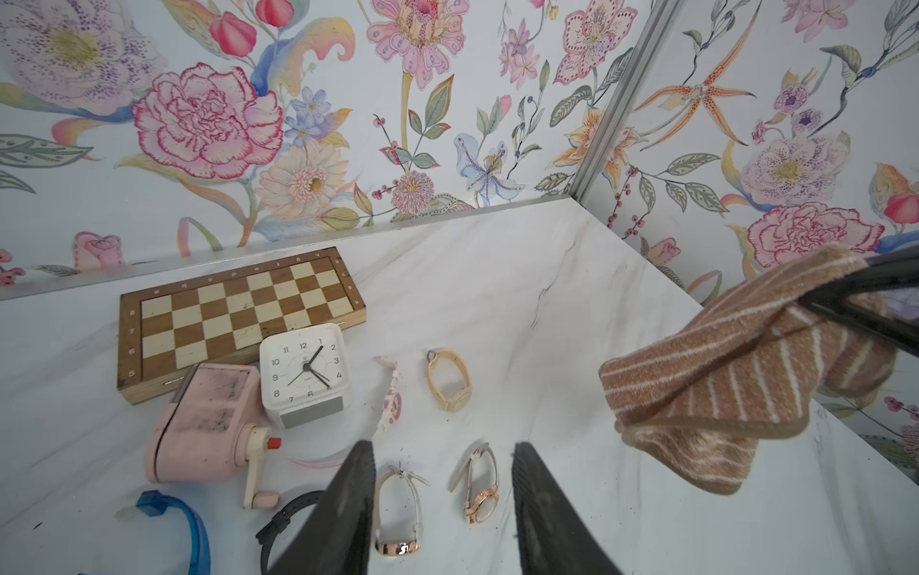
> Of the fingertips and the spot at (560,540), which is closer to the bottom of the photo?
the spot at (560,540)
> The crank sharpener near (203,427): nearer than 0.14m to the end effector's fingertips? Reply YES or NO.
NO
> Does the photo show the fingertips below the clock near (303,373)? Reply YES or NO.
YES
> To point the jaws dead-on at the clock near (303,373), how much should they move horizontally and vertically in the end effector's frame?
0.157m left, 0.142m down
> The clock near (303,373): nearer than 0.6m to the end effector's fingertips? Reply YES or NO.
YES
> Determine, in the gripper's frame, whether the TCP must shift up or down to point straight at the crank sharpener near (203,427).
down
